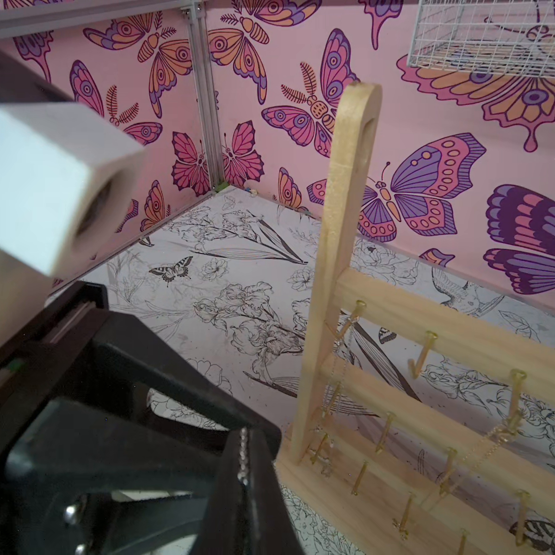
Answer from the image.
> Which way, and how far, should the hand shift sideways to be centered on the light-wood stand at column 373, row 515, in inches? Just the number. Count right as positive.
5.2
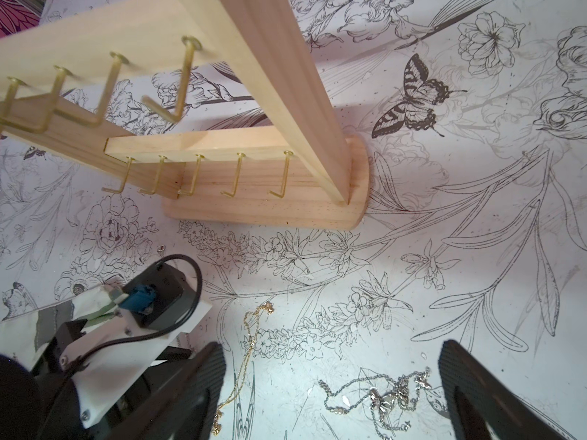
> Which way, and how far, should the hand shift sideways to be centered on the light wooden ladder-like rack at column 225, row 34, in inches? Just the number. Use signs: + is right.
-1.3
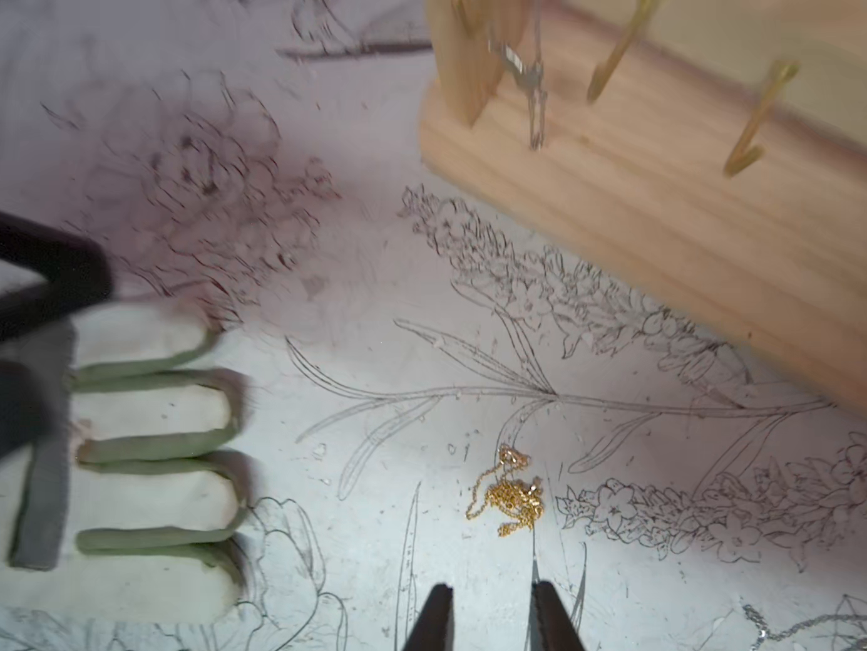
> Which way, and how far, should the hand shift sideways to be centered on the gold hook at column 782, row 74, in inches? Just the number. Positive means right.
3.1
